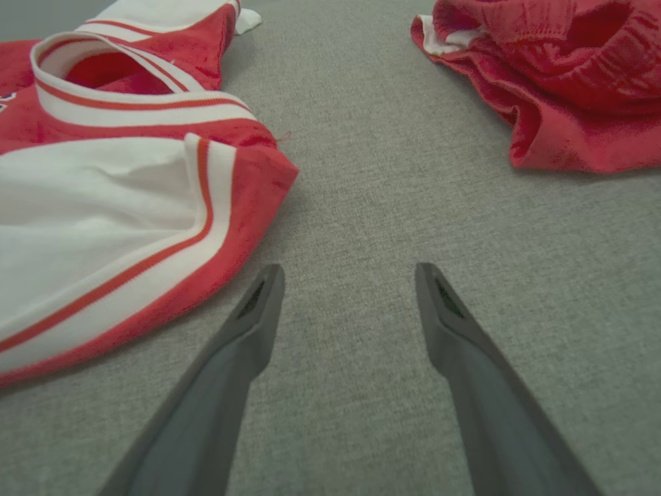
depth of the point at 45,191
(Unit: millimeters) The depth is 111 millimeters.
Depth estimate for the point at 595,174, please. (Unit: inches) It's 5.5 inches away.
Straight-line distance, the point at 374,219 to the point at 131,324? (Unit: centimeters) Approximately 9.5 centimeters.
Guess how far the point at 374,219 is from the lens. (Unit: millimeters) I'd estimate 139 millimeters.
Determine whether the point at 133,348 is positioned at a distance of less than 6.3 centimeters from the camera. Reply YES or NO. NO.
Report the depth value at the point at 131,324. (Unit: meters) Around 0.112 meters.
